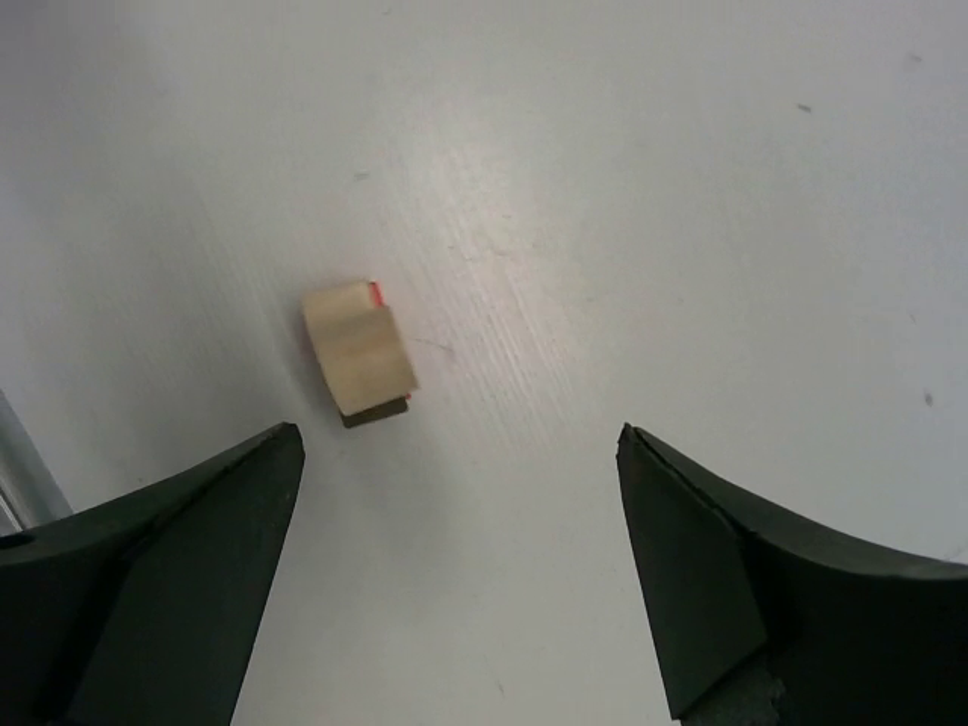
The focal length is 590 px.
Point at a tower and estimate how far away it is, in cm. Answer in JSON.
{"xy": [359, 351], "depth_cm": 22.7}
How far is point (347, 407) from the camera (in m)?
0.230
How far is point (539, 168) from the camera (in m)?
0.317
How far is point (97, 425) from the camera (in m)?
0.295
